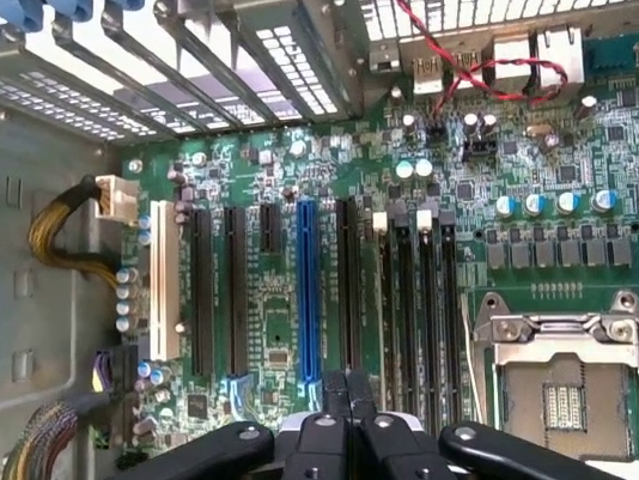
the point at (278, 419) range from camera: 24.2 cm
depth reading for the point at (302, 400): 24.0 cm
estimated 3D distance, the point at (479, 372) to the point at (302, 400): 8.8 cm
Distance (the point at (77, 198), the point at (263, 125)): 10.0 cm
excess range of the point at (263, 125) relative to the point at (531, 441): 4.4 cm
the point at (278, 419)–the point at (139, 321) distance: 9.7 cm
